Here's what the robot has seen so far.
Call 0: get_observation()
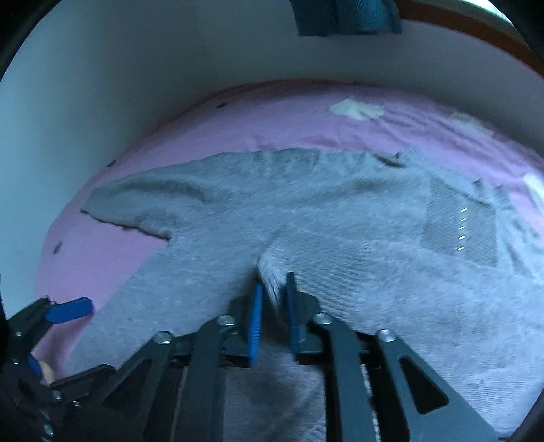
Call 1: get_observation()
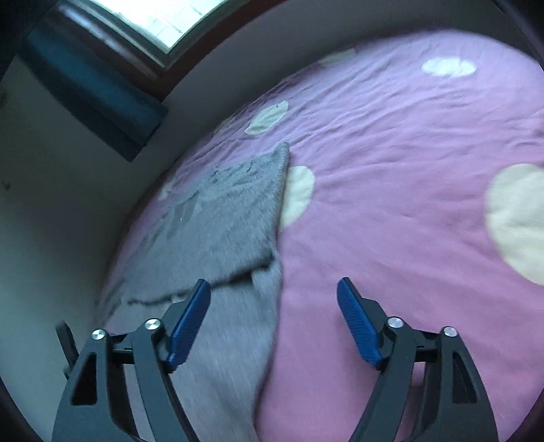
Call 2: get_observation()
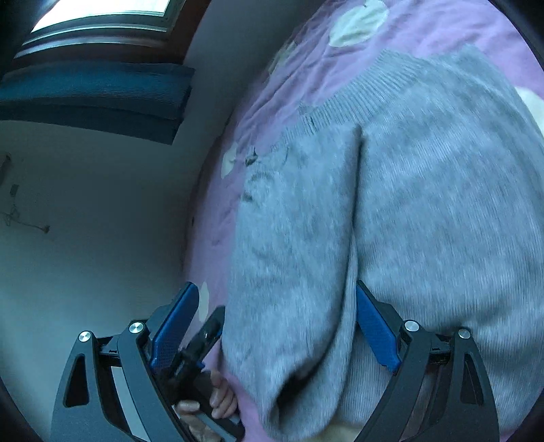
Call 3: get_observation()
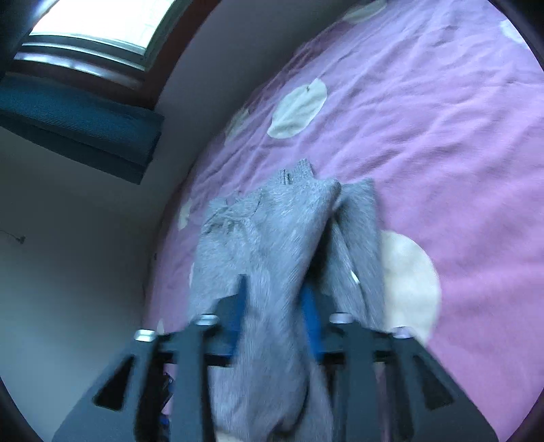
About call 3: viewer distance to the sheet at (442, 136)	9.8 cm
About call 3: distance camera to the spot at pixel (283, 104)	28.7 cm
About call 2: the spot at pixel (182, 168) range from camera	89.9 cm
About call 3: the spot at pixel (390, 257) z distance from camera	11.2 cm
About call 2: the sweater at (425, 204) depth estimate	8.8 cm
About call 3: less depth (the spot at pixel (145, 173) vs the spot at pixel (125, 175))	the spot at pixel (125, 175)
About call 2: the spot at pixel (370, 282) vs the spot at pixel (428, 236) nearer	the spot at pixel (428, 236)
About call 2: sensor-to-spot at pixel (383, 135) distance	12.1 cm
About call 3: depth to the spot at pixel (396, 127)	13.0 cm
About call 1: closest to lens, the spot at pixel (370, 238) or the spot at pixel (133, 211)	the spot at pixel (370, 238)
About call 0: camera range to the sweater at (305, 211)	18.2 cm
